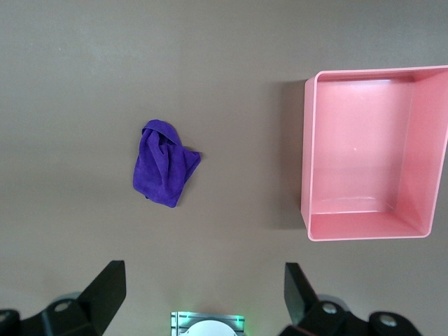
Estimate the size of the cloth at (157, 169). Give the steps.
Physical size ≈ 15.7 cm
Edge pixels: (144, 194), (177, 134)
Size in the image = √((177 - 144)² + (194 - 134)²) = 68 px
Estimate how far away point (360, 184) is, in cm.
60.7
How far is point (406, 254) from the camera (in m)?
0.656
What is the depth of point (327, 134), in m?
0.578
